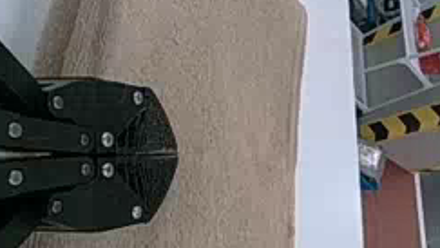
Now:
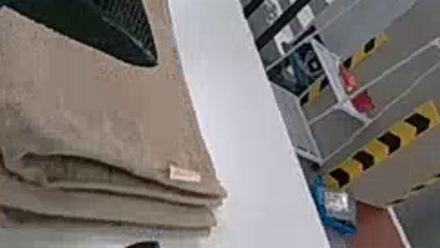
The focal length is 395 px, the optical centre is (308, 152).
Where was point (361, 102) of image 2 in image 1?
[429, 63]
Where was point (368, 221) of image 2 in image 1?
[393, 182]
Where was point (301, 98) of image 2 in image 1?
[365, 36]
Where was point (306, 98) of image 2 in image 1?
[371, 38]
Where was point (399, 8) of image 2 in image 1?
out of view
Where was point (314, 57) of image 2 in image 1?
out of view
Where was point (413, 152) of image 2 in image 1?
out of view
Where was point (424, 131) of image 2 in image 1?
out of view
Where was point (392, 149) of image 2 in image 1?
out of view
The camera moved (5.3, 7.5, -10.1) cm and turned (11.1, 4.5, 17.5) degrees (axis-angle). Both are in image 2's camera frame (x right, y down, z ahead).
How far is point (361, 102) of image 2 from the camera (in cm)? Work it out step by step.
In image 1: (429, 63)
Lens distortion: small
Without the rotation = (429, 63) rotated by (-11.1, -4.5, -17.5) degrees = (374, 115)
Parallax in x = 374 - 361 = 13 px
Pixels from centre = 374 - 308 = 66 px
Depth = (focal length * move right - pixels from centre * move ahead) / parallax = (395 * 5.3 - 66 * (-10.1)) / 13 = (2093.5 - (-666.6)) / 13 = 2760.1 / 13 = 212.3 cm
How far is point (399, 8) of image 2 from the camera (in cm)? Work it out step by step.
In image 1: out of view, so can't triangulate
Estimated depth ≈ 240.2 cm
